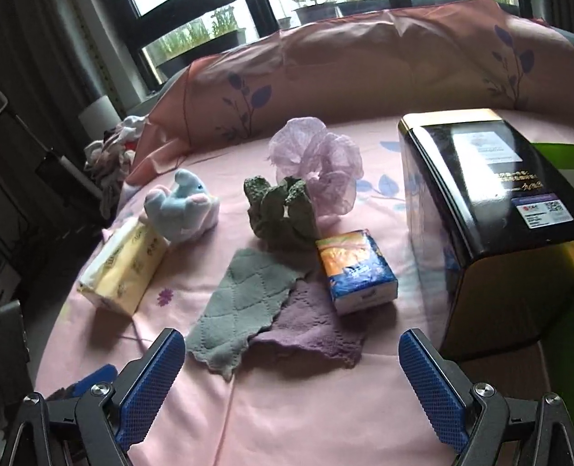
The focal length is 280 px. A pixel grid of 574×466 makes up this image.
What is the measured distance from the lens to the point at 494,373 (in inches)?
5.55

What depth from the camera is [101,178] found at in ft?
2.213

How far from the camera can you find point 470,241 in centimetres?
9.5

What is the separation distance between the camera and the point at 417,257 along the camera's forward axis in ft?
0.736

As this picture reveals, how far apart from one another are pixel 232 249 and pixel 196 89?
46.4 cm

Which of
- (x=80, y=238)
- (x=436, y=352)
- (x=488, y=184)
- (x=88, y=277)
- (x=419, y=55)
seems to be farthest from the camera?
(x=80, y=238)

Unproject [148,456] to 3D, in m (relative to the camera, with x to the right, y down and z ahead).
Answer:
(-0.124, 0.193, 0.163)

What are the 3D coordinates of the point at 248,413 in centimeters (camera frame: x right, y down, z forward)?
(-3.1, 14.0, 18.4)

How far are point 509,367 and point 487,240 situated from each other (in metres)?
0.133

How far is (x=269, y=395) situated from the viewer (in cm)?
19.1

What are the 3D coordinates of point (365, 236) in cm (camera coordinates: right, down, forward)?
(7.1, 0.2, 24.7)

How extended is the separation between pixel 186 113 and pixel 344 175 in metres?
0.521

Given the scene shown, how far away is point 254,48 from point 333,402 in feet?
2.208

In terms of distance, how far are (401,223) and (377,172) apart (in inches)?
4.12

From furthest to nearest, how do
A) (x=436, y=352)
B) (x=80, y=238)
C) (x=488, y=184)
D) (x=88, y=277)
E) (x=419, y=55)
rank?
(x=80, y=238)
(x=419, y=55)
(x=88, y=277)
(x=488, y=184)
(x=436, y=352)

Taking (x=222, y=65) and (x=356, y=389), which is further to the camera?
(x=222, y=65)

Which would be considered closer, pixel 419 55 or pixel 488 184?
pixel 488 184

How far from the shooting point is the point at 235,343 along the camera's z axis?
0.218m

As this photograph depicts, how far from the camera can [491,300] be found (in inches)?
4.17

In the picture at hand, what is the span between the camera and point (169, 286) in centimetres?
32.3

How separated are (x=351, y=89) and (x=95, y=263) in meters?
0.526

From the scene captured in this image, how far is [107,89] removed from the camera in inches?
40.82

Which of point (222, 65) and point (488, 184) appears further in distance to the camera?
point (222, 65)
